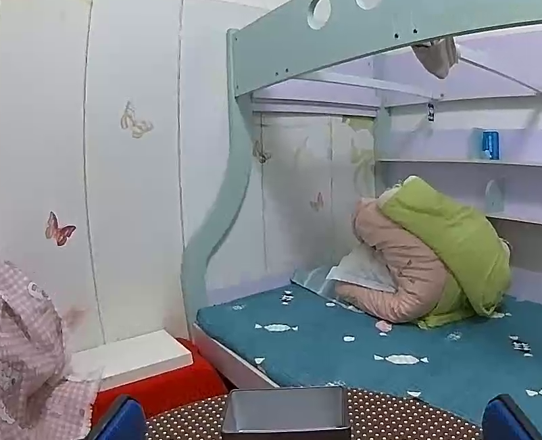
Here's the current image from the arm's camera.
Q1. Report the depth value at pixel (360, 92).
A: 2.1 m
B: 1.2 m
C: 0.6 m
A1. A

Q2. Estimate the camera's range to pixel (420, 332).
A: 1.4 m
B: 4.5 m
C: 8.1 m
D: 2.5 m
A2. A

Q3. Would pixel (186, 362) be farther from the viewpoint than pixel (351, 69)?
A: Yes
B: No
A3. B

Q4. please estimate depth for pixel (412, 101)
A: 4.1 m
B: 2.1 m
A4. B

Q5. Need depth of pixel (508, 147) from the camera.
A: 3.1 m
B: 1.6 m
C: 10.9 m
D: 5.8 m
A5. B

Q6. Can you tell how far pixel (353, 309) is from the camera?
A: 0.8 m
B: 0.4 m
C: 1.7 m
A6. C

